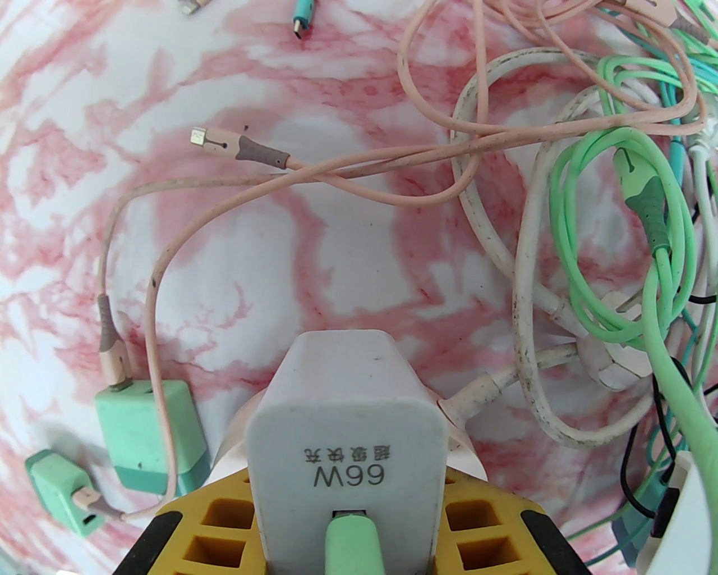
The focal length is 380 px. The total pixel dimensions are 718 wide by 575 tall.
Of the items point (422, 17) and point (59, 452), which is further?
point (59, 452)

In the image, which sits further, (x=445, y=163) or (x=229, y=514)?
(x=445, y=163)

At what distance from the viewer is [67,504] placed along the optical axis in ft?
0.414

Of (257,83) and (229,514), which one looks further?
(257,83)

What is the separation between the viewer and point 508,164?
0.418ft

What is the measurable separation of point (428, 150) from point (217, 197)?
0.080 m

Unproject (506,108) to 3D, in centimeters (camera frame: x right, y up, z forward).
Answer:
(6.2, 7.0, 12.4)

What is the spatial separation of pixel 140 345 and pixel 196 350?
29 millimetres

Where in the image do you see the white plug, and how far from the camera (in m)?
[345,393], 0.050 m

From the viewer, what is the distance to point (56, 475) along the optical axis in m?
0.132

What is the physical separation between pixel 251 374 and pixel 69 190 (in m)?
0.124

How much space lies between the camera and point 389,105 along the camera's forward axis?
127 millimetres

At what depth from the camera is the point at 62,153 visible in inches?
5.34

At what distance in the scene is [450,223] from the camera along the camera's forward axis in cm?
13.1

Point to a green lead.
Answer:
[350, 540]

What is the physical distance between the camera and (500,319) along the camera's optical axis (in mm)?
135

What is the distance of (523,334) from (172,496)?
140 mm

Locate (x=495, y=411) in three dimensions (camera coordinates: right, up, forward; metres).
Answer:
(0.060, -0.050, 0.139)

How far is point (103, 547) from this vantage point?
6.55 inches
